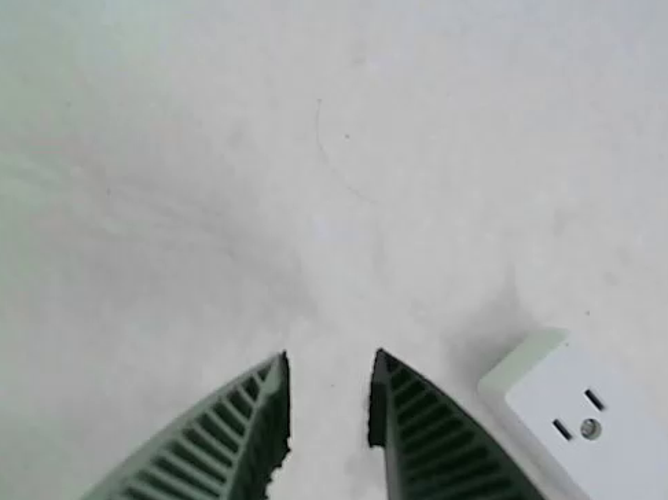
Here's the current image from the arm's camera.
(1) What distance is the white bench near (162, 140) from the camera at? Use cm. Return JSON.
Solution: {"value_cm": 17.1}
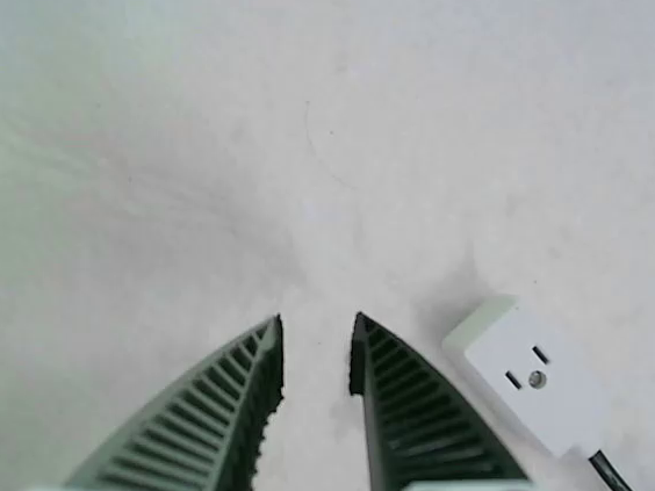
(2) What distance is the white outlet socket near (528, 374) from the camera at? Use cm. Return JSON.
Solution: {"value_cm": 15.8}
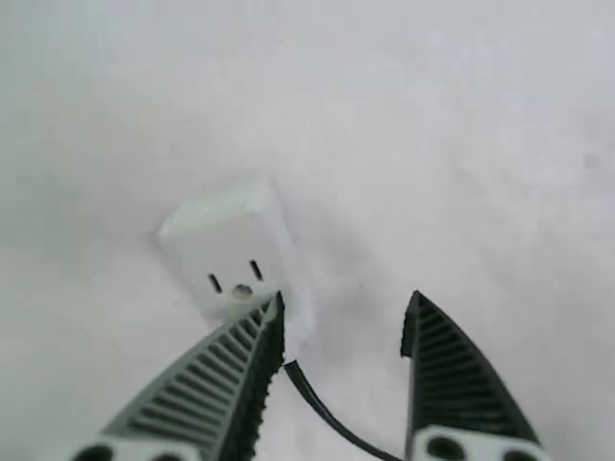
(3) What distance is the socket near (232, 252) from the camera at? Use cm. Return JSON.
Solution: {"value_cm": 12.0}
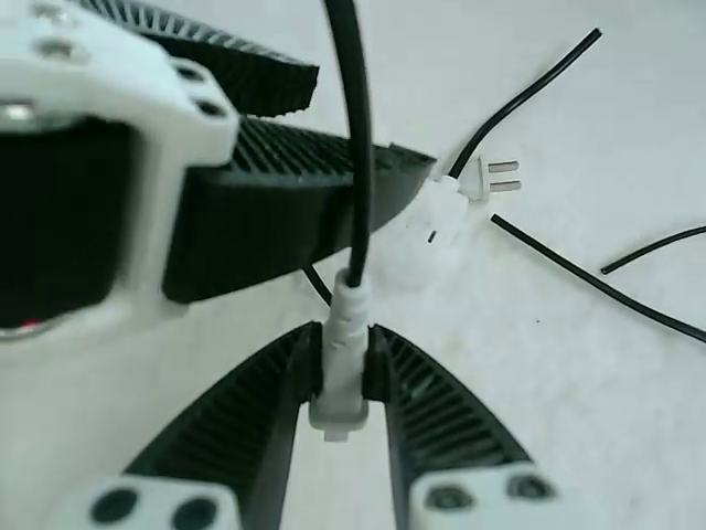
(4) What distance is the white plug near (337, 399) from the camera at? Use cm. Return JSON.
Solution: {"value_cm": 12.7}
